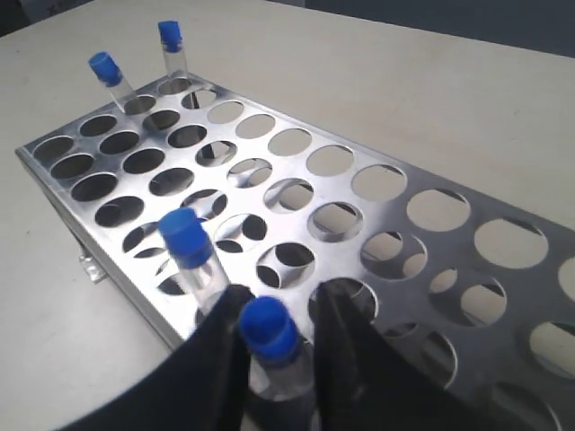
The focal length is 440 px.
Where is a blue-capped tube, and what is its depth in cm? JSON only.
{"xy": [189, 244], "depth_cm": 12.2}
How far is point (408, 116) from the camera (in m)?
0.36
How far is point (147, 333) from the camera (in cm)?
24.3
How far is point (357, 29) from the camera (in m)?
0.50
